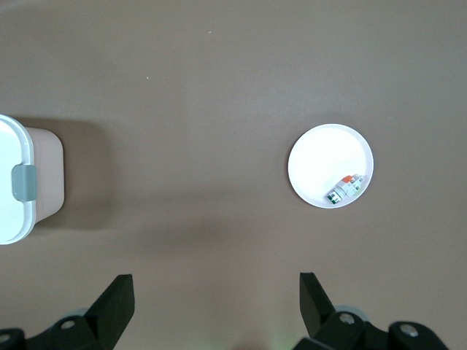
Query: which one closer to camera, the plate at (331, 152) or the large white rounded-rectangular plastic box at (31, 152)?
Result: large white rounded-rectangular plastic box
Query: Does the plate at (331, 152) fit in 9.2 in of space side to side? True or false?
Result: True.
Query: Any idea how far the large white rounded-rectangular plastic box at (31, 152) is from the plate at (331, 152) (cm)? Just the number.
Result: 59.0
